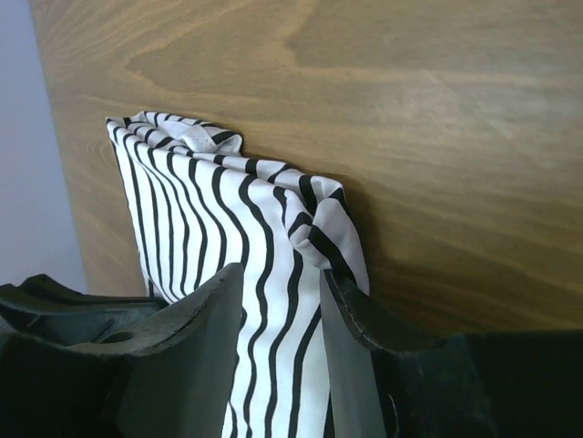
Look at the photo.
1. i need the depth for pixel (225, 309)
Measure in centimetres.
roughly 10.7 cm
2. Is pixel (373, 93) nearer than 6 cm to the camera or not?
no
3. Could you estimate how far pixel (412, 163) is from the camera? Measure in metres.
roughly 0.115 m
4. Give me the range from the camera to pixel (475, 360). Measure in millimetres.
roughly 32 mm
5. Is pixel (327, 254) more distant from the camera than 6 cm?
yes
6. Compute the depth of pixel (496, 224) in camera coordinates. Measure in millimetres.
roughly 99 mm
